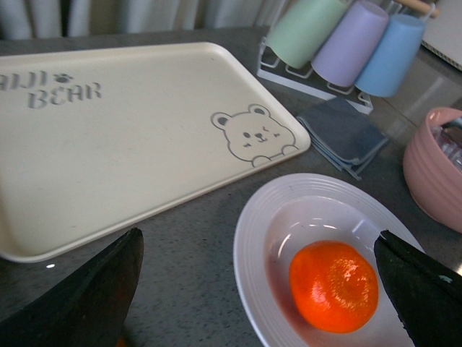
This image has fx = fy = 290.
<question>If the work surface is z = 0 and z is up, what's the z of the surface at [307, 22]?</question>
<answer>Relative to the work surface, the height of the surface at [307, 22] is 4.4 in.</answer>
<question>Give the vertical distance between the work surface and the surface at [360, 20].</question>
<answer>Measured up from the work surface, the surface at [360, 20] is at 5.4 in.</answer>
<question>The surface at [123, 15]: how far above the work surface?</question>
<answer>Measured up from the work surface, the surface at [123, 15] is at 0.9 in.</answer>
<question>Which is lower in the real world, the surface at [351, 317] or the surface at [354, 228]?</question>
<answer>Of the surface at [351, 317] and the surface at [354, 228], the surface at [354, 228] is lower.</answer>
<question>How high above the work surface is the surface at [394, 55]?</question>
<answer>The surface at [394, 55] is 4.4 in above the work surface.</answer>
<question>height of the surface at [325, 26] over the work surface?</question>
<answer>The surface at [325, 26] is 4.5 in above the work surface.</answer>
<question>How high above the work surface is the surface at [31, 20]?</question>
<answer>Relative to the work surface, the height of the surface at [31, 20] is 1.0 in.</answer>
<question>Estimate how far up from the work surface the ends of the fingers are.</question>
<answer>To bring its tips level with the work surface, the hand must descend 6.4 in.</answer>
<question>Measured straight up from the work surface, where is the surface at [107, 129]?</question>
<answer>Measured up from the work surface, the surface at [107, 129] is at 0.0 in.</answer>
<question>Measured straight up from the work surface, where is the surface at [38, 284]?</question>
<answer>The surface at [38, 284] is 0.0 in above the work surface.</answer>
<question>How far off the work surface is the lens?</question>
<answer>The camera is 9.7 in above the work surface.</answer>
